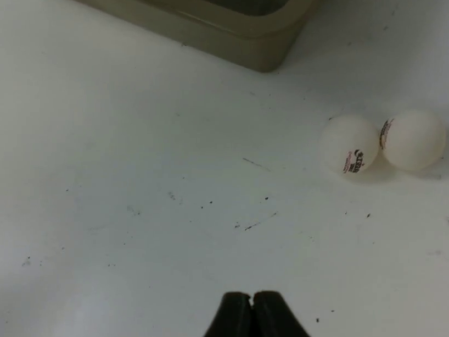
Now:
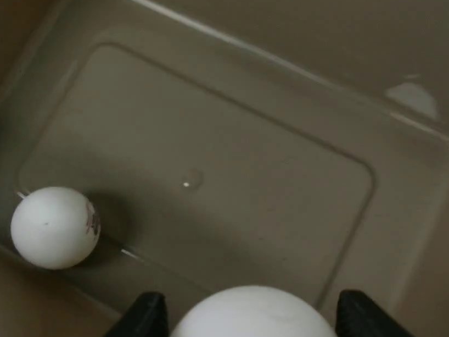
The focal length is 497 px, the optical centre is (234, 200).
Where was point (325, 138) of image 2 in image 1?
out of view
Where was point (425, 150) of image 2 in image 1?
out of view
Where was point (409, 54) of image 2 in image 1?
out of view
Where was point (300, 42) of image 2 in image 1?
out of view
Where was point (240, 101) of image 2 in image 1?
out of view
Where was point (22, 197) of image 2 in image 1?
out of view
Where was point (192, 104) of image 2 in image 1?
out of view
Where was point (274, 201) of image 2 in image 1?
out of view
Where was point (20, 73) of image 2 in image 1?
out of view
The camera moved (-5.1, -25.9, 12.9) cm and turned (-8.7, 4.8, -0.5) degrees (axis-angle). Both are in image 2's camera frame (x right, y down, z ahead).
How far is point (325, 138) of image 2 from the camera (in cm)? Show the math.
Same point in image 1: out of view, so can't triangulate
Depth: about 26.6 cm
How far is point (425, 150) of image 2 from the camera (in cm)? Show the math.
Same point in image 1: out of view, so can't triangulate
Depth: about 26.4 cm
